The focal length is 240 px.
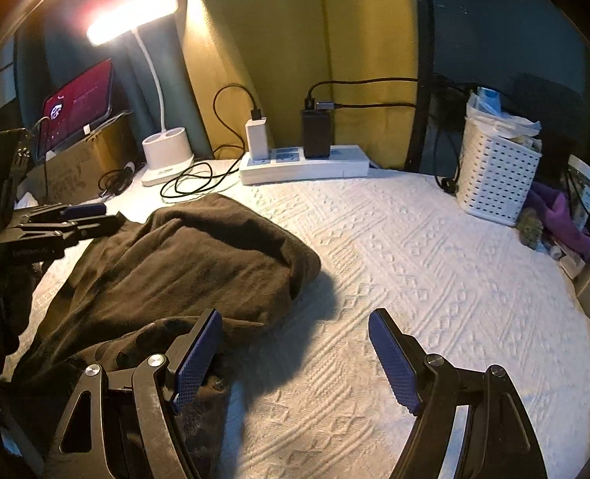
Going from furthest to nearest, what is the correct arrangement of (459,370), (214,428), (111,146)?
(111,146) > (214,428) > (459,370)

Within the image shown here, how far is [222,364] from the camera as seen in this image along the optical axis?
0.483 feet

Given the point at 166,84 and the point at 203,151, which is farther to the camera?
the point at 203,151

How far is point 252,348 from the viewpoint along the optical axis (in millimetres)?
160

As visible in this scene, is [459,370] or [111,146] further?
[111,146]

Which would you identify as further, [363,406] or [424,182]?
[424,182]

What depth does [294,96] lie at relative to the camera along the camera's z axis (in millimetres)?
316

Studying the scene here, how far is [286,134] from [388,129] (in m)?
0.16

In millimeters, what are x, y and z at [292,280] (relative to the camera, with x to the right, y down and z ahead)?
(-2, 30, 172)

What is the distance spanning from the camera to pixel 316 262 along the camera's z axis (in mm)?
190

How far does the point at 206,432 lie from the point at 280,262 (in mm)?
137

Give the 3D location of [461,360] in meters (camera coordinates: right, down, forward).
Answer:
(0.126, 0.090, 0.129)

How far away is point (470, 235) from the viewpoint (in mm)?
226

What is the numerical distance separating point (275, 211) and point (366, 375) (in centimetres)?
20.6

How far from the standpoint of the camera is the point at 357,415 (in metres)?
0.12

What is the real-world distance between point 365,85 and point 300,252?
257 mm

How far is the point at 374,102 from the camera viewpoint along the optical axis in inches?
11.07

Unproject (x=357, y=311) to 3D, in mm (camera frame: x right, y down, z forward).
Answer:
(49, 56, 176)

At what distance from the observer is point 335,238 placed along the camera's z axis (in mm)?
240

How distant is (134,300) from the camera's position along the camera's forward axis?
0.473ft

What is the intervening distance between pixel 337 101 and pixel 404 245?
0.23m

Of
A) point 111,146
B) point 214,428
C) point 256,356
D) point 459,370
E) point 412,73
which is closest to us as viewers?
point 459,370

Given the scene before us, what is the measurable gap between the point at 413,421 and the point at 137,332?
18.7cm
